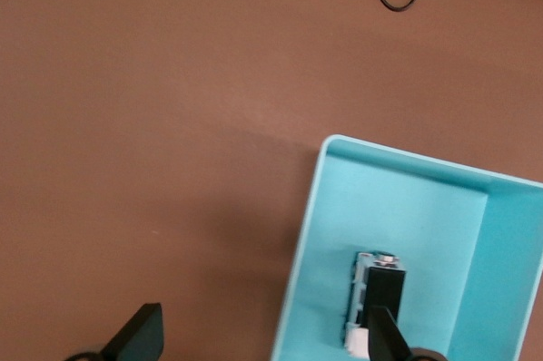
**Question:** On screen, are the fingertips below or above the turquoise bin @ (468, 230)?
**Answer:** Below

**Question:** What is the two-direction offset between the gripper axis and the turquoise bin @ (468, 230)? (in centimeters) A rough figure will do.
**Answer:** right: 24; down: 3

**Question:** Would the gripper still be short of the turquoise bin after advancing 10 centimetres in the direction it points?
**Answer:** Yes

